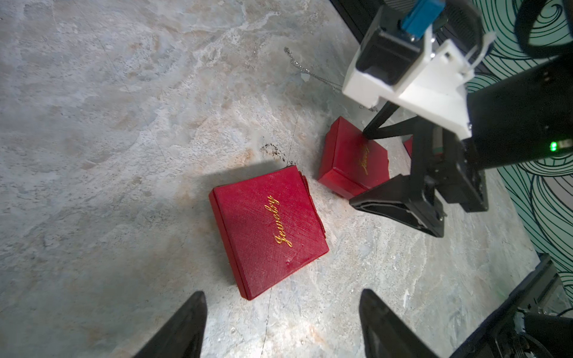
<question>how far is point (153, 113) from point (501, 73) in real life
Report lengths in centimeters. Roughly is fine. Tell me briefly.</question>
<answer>Point (501, 73) and point (153, 113) are 83 cm apart.</answer>
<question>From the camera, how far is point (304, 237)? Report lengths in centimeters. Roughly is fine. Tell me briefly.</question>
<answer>In this image, the depth of point (304, 237) is roughly 18 cm.</answer>
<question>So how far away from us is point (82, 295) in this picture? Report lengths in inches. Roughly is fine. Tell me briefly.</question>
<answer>From where the picture was taken, point (82, 295) is about 5 in away.</answer>
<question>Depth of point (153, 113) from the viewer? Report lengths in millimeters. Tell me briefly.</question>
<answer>From where the picture was taken, point (153, 113) is about 190 mm away.</answer>
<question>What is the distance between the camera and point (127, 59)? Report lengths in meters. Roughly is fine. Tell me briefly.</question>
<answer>Relative to the camera, point (127, 59) sits at a depth of 0.20 m.</answer>
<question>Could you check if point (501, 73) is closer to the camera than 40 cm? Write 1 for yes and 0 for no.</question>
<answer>0</answer>
